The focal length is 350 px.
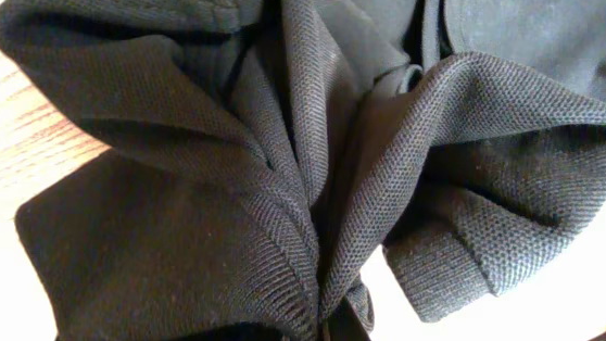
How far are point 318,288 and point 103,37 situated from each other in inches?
4.65

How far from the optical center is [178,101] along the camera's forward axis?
0.111m

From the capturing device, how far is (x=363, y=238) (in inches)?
3.49

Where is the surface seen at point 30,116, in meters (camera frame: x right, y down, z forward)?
(-0.154, -0.030, 0.201)

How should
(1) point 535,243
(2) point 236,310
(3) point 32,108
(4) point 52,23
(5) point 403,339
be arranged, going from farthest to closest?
1. (5) point 403,339
2. (3) point 32,108
3. (4) point 52,23
4. (1) point 535,243
5. (2) point 236,310

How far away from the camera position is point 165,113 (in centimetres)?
11.2

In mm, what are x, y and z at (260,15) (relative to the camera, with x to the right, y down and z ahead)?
(-17, -63, 143)

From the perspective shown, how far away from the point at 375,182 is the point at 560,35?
0.796ft

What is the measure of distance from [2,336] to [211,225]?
0.858 ft

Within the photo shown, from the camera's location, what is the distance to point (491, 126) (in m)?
0.103

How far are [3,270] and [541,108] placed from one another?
303 millimetres

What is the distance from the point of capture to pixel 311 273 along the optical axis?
0.079m

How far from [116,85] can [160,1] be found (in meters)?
0.037

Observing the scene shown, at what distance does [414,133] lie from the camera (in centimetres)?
9.6

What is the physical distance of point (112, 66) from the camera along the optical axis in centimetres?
12.0

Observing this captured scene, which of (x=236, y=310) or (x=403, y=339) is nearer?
(x=236, y=310)

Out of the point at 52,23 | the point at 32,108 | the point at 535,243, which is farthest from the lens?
the point at 32,108

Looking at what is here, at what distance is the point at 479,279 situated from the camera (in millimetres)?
107

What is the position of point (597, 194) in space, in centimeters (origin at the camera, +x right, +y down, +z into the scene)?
(8.3, 0.7, 9.7)

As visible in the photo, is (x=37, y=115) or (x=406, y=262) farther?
(x=37, y=115)

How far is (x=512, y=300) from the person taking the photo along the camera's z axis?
1.159 feet

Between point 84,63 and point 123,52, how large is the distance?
1.3 centimetres

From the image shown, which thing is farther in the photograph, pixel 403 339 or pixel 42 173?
pixel 403 339
